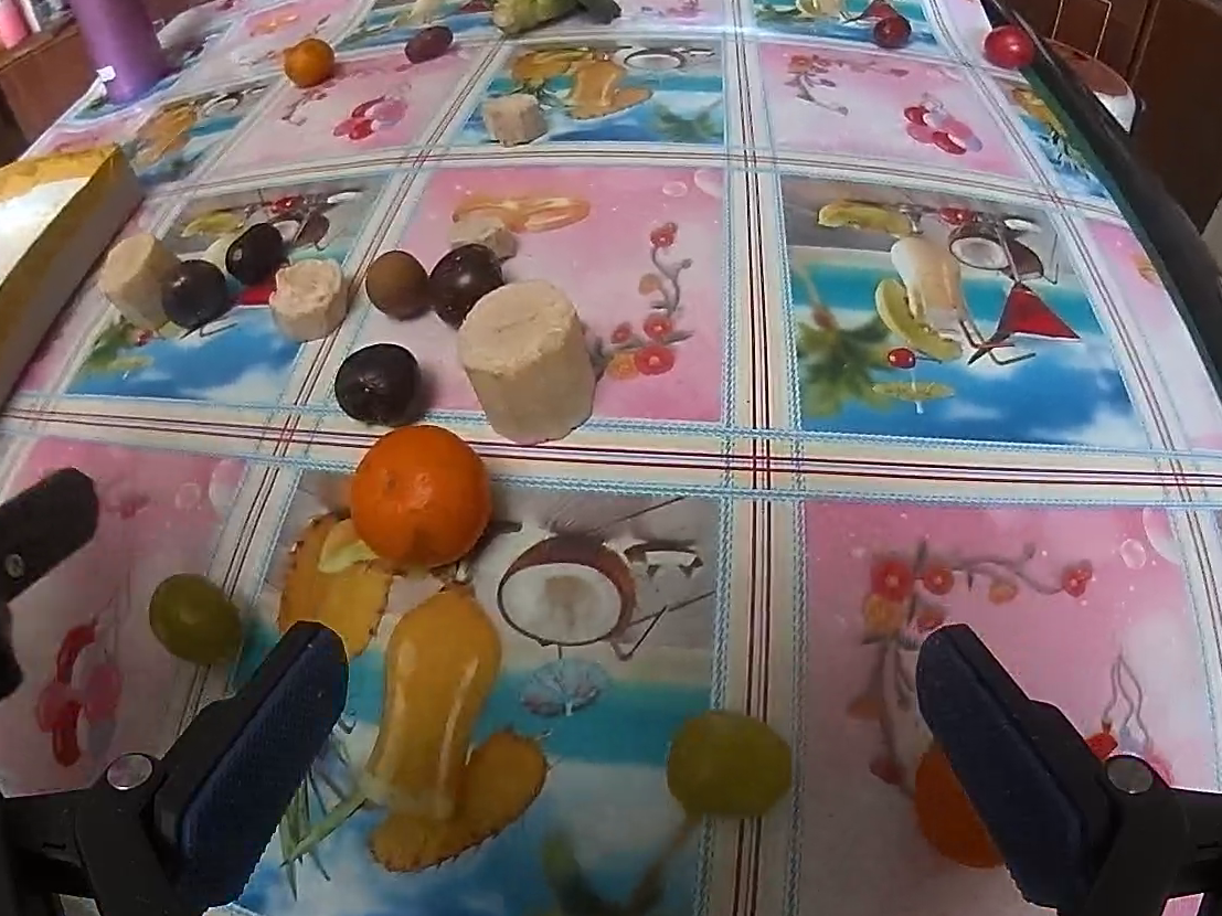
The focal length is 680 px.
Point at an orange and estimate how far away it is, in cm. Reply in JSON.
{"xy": [418, 497], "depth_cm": 14.9}
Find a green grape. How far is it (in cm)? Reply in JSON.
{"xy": [195, 618], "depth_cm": 14.0}
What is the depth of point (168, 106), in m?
0.376
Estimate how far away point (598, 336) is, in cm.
21.0
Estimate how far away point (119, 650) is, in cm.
15.0
